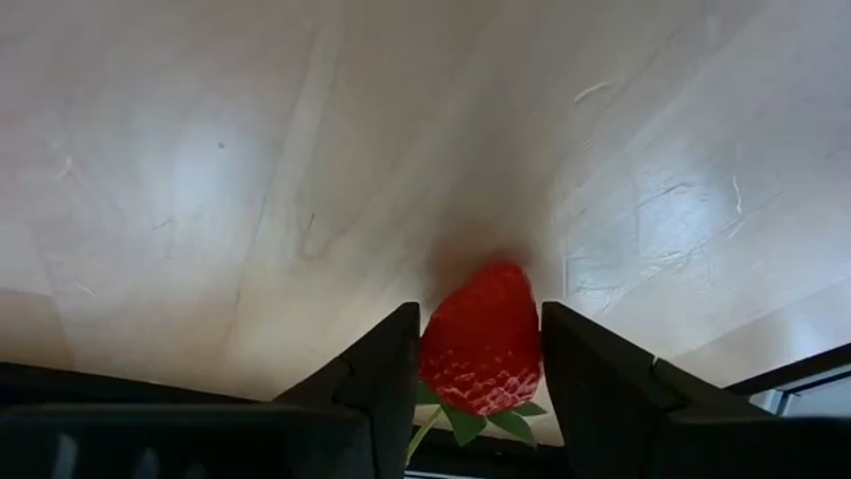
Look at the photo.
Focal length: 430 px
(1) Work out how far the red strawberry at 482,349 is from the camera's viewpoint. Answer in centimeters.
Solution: About 9.9cm
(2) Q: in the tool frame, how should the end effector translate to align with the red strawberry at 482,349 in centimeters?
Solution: 0.2cm to the right, 0.2cm down
